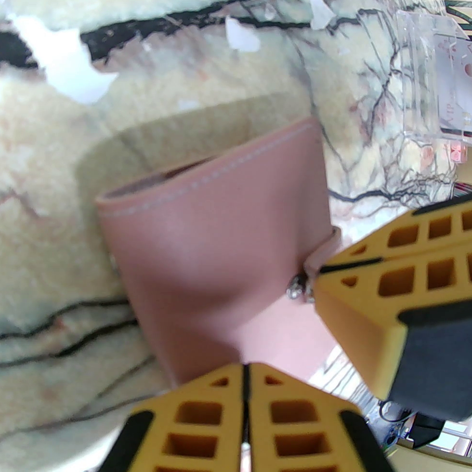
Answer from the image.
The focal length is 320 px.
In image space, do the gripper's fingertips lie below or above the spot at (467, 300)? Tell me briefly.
The gripper's fingertips appear below the spot at (467, 300) in the picture.
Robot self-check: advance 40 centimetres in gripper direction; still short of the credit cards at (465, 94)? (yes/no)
No
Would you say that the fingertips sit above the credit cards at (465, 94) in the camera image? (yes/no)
No.
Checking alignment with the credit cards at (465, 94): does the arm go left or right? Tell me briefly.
Right for the credit cards at (465, 94).
